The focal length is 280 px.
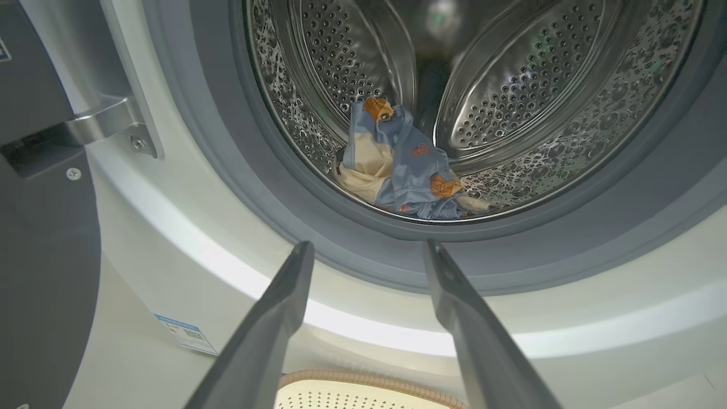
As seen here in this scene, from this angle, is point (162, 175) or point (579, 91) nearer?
point (162, 175)

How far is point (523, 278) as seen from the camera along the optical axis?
8.06 inches

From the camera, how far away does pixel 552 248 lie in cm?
19.9

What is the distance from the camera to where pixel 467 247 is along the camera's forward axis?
0.780 feet

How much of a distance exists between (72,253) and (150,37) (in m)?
0.129

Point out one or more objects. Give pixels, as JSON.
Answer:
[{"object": "washing machine", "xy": [171, 238]}]

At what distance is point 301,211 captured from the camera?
0.728 ft

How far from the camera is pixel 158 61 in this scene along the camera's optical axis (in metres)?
0.150

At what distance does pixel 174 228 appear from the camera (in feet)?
0.730

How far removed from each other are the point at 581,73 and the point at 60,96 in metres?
0.490

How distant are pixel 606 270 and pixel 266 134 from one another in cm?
26.5

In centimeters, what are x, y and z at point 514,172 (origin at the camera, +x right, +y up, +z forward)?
(21.3, 3.5, 39.1)

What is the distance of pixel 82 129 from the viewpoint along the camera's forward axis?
15.2 centimetres

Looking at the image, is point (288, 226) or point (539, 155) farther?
point (539, 155)

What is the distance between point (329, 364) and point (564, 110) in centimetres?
42.1

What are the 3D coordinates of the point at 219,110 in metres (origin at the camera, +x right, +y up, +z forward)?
(-0.095, 0.057, 0.182)

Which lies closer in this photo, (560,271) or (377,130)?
(560,271)

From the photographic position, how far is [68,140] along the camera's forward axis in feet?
0.494
